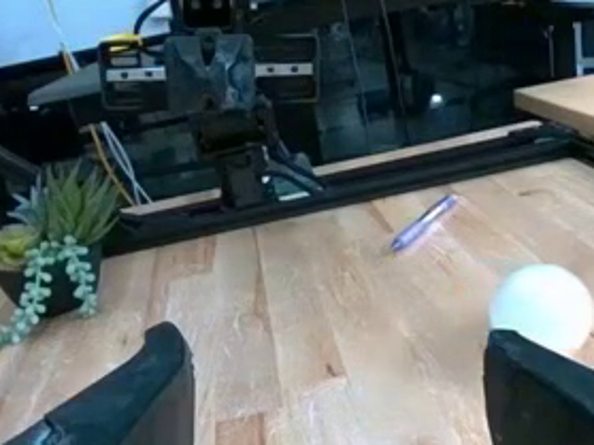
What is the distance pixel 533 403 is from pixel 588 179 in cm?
68.1

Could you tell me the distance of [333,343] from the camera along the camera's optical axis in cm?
49.4

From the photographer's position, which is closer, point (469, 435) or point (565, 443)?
point (565, 443)

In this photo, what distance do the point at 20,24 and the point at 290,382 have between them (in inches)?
102.27

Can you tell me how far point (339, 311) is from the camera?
0.539 metres

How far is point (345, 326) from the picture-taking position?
0.515 meters

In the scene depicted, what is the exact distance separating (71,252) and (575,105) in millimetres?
704

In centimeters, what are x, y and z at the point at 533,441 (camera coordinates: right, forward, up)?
(3.0, 8.8, -2.8)

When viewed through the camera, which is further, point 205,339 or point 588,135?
point 588,135

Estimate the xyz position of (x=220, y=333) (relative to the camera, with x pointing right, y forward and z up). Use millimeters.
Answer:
(-61, 541, -88)

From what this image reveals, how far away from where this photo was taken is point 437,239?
2.101 feet

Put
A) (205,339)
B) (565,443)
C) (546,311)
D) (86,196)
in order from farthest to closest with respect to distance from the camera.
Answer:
(86,196), (205,339), (546,311), (565,443)

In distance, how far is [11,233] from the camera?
2.073ft

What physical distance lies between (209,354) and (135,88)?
234mm

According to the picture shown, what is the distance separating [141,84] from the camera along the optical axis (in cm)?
58.2

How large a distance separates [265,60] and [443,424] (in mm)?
348

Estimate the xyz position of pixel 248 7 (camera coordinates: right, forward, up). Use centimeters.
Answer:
(-4.3, 59.3, 18.3)

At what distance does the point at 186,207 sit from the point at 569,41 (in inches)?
67.80

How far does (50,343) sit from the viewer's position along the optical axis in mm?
582

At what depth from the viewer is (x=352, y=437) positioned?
389 mm

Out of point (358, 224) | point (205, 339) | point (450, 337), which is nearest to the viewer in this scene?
point (450, 337)

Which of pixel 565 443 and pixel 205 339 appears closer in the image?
pixel 565 443

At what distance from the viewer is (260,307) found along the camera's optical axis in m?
0.574
